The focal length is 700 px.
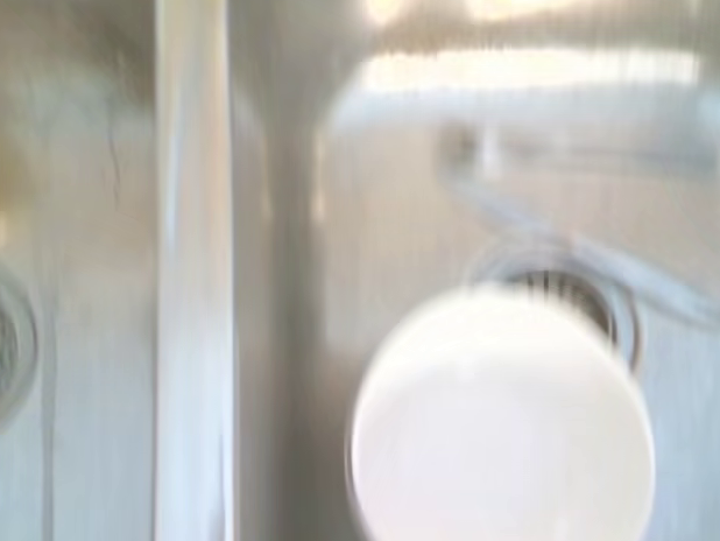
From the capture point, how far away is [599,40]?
462 millimetres

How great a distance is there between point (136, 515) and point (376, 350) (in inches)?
6.82

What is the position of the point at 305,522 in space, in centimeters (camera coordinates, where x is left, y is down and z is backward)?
(3.2, 15.1, -42.2)

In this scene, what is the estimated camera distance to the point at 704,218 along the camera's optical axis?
1.456ft

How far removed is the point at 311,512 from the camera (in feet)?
1.387

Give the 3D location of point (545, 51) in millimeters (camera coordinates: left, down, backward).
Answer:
(-122, -144, -460)

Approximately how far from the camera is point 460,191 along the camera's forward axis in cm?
45.2

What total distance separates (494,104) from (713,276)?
0.175m

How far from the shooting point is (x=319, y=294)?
1.445 feet

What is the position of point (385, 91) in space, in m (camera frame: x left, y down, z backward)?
(-0.017, -0.118, -0.461)

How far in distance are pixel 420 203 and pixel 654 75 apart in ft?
0.575

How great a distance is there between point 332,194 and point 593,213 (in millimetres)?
168

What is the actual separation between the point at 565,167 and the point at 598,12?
107 millimetres

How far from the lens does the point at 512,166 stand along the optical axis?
45.3cm

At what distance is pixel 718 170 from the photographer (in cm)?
44.8

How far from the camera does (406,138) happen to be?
457 millimetres

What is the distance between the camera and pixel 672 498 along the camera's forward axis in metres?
0.414

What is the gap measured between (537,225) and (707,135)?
4.96 inches
